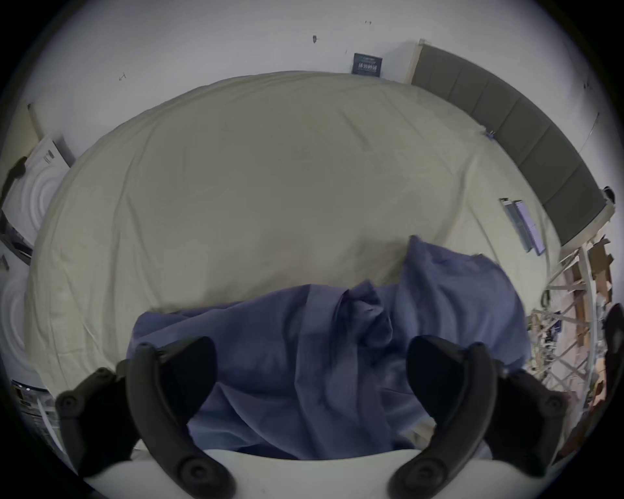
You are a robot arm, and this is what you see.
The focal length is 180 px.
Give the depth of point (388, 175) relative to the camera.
From the viewpoint of this photo, point (388, 175) is 257 millimeters away.
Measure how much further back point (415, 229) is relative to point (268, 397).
The front-to-back separation from point (268, 397) back to point (415, 229) is 100 millimeters.
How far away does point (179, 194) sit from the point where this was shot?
The camera depth at point (179, 194) is 204 millimeters.
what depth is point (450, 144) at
Looking through the camera, point (450, 144) is about 356 millimeters away.
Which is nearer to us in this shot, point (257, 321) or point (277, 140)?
Of the two, point (257, 321) and point (277, 140), the one nearest the camera is point (257, 321).
